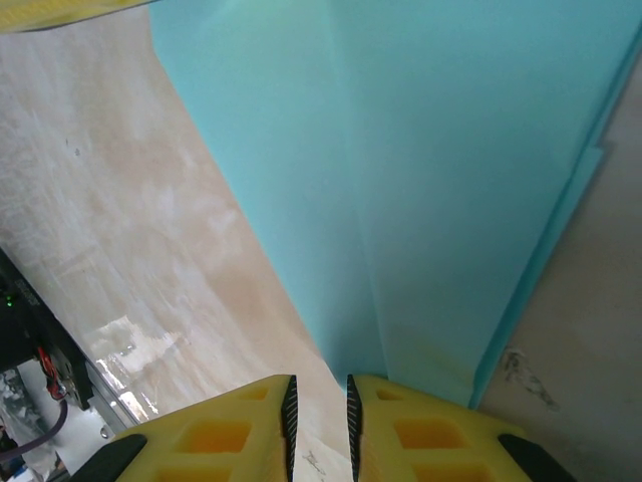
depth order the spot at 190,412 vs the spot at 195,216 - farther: spot at 195,216
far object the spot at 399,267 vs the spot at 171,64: spot at 171,64
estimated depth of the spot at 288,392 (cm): 8.3
